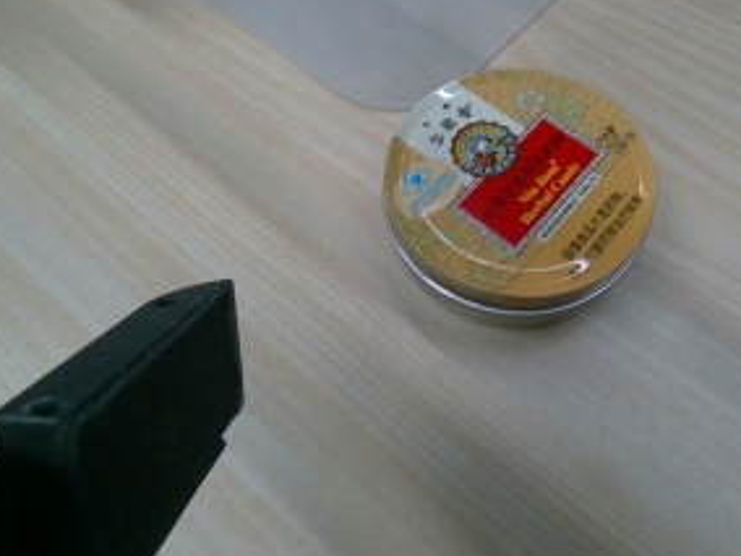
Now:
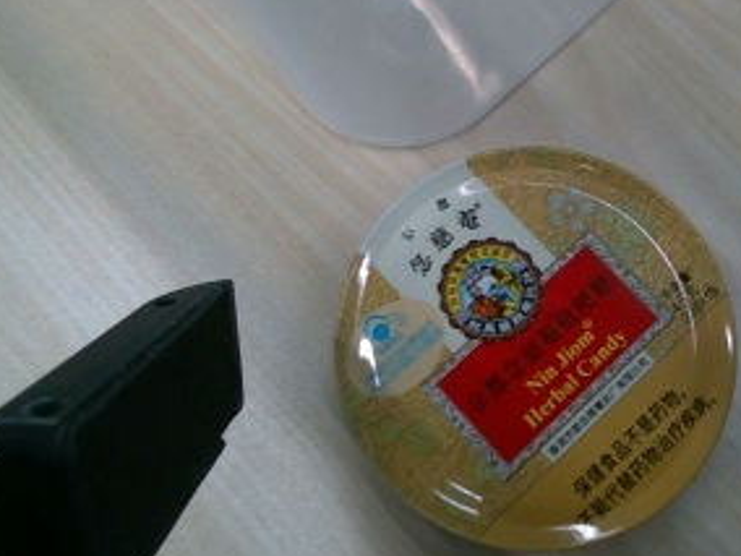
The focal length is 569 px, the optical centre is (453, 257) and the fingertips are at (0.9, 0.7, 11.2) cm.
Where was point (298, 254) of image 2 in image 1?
[340, 179]
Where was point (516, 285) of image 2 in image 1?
[501, 145]
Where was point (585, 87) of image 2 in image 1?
[528, 63]
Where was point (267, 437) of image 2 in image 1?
[326, 297]
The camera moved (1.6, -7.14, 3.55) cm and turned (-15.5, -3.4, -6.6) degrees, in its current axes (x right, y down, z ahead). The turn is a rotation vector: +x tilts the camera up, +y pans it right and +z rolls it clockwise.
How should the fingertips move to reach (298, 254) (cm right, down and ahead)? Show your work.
Match in image 1: (340, 179)
Lens distortion: small
With the camera's turn undone = (340, 179) rotated by (15.5, 3.4, 6.6) degrees = (387, 2)
Parallax in y = 2 − 254 = -252 px
Pixels from centre = 2 − 257 = -255 px
Depth = (focal length × move down − pixels from centre × move ahead) / parallax = (569 × (-7.14) − (-255) × 3.55) / (-252) = (-4062.66 − (-905.25)) / (-252) = -3157.41 / (-252) = 12.5 cm
Right of the camera = (x − centre x) × depth / focal length = (298 − 453) × 12.5 / 569 = -3.4 cm
Down from the camera = (y − centre y) × depth / focal length = (254 − 257) × 12.5 / 569 = -0.1 cm
From the fingertips = (right, down, depth) − fingertips = (-3.4, -0.1, 12.5) − (0.9, 0.7, 11.2) = (-4.3, -0.8, 1.3) cm
If I closed now, would that point be between the fingertips? maybe
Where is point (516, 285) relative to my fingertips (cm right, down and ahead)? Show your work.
Match in image 1: (501, 145)
Lens distortion: small
With the camera's turn undone = (501, 145) rotated by (15.5, 3.4, 6.6) degrees = (565, -20)
Parallax in y = -20 − 285 = -305 px
Pixels from centre = -20 − 257 = -277 px
Depth = (focal length × move down − pixels from centre × move ahead) / parallax = (569 × (-7.14) − (-277) × 3.55) / (-305) = (-4062.66 − (-983.35)) / (-305) = -3079.31 / (-305) = 10.1 cm
Right of the camera = (x − centre x) × depth / focal length = (516 − 453) × 10.1 / 569 = 1.1 cm
Down from the camera = (y − centre y) × depth / focal length = (285 − 257) × 10.1 / 569 = 0.5 cm
From the fingertips = (right, down, depth) − fingertips = (1.1, 0.5, 10.1) − (0.9, 0.7, 11.2) = (0.2, -0.2, -1.1) cm
If I closed now, would that point be between the fingertips? yes
